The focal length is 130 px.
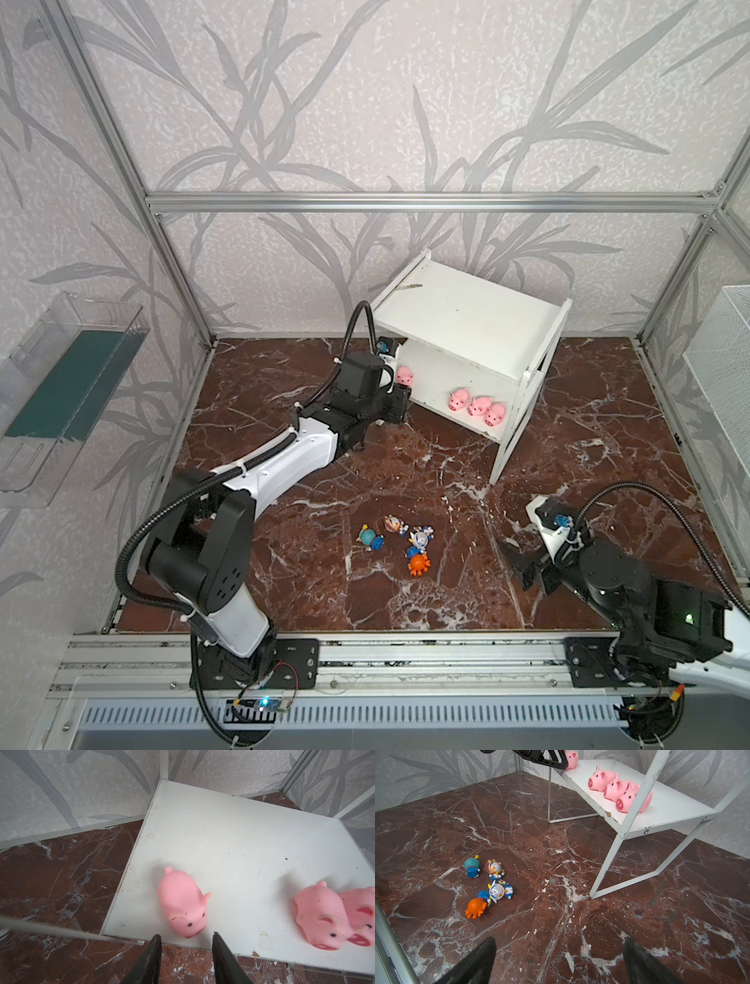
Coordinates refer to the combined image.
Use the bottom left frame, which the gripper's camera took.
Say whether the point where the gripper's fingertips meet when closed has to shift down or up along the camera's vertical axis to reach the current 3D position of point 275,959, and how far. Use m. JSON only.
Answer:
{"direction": "down", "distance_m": 0.017}

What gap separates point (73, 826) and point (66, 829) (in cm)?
1.9

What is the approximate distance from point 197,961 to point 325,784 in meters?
0.72

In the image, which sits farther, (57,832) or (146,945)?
(57,832)

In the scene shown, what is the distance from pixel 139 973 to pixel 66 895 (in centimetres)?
28.7

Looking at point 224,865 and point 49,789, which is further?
point 49,789

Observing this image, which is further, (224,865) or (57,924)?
(57,924)

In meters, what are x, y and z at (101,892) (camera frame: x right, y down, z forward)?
(-0.172, 0.049, 0.266)

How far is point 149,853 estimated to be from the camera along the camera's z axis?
0.13m

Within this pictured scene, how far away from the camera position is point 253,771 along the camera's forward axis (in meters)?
0.47

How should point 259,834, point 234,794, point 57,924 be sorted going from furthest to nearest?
point 234,794, point 57,924, point 259,834

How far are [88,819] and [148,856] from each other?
1.101 ft

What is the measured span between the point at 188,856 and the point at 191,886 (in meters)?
0.05

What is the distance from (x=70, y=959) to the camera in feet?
0.69

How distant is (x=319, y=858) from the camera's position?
163mm

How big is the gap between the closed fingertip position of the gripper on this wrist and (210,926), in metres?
0.03

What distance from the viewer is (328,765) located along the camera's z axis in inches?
18.52

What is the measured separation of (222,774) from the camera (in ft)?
1.40

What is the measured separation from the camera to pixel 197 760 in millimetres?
359

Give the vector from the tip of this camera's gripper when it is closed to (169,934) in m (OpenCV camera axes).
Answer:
(-0.013, -0.002, 0.006)

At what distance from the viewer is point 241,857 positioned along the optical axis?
0.479ft

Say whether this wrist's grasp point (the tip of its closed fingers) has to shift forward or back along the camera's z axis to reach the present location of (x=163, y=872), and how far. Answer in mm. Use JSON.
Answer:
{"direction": "forward", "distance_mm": 30}

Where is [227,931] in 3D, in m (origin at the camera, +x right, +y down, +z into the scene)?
(0.033, 0.049, 0.107)

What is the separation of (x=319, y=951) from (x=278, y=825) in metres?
0.14

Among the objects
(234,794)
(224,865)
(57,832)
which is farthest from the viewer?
(234,794)

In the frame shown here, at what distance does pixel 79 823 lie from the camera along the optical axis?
350mm

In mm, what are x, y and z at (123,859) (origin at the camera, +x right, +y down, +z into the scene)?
(-147, -14, 307)
